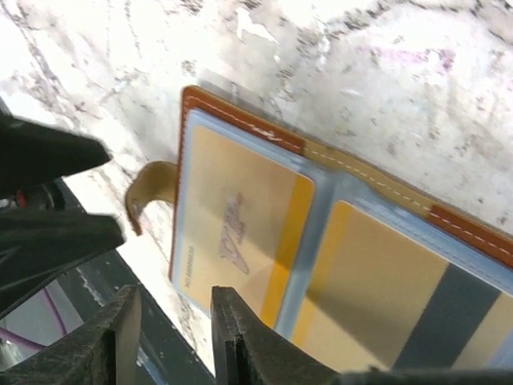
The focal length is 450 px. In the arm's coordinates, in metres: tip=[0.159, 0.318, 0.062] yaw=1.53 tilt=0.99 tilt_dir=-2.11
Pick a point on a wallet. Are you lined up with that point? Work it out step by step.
Wallet: pixel (388, 282)
Spot straight below the gripper: (256, 260)
Gap right in the picture ≈ 0.051 m
Gap up in the picture ≈ 0.015 m, ignoring height (the point only appears below the landing spot because of the viewpoint)
Picture right, in the arm's axes = (cos(yaw), sin(yaw)) = (cos(1.53), sin(1.53)) = (0.041, 0.999)
Picture up, in the arm's axes = (-sin(yaw), cos(yaw)) = (-0.999, 0.041)
Move = gap right · picture right + gap up · picture up = 0.051 · (0.041, 0.999) + 0.015 · (-0.999, 0.041) = (-0.013, 0.052) m
Target = tip + move = (0.159, 0.318) + (-0.013, 0.052) = (0.146, 0.370) m
Length of the move = √((-0.013)² + 0.052²) = 0.054 m
Lined up (within 0.02 m)? 0.054 ≥ 0.02, so no
